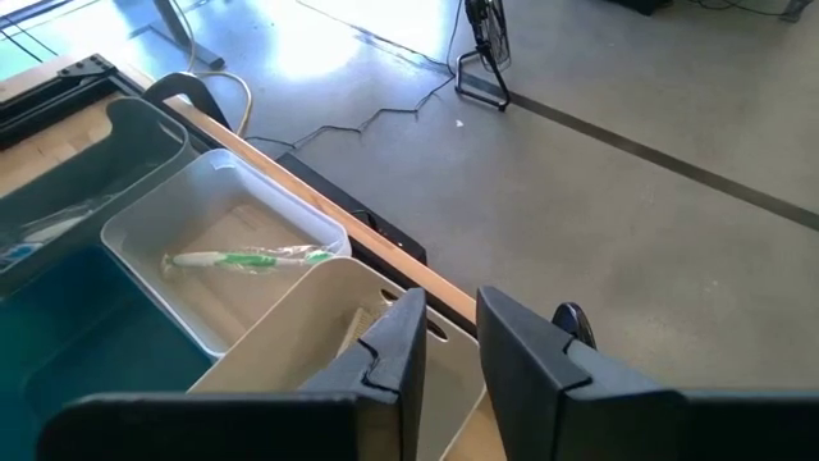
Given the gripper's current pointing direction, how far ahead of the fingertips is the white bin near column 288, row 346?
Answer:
6.0 inches.
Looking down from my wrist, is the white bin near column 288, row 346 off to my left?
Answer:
Yes.
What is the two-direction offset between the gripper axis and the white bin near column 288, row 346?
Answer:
Left: 4.1 inches, down: 5.0 inches.
